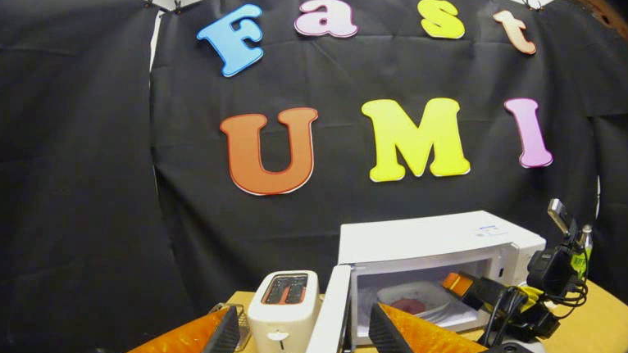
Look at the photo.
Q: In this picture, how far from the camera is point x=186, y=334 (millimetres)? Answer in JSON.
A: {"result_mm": 92}
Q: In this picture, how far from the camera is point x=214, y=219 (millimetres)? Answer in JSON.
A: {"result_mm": 752}
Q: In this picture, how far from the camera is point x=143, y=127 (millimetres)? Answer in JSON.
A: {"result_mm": 717}
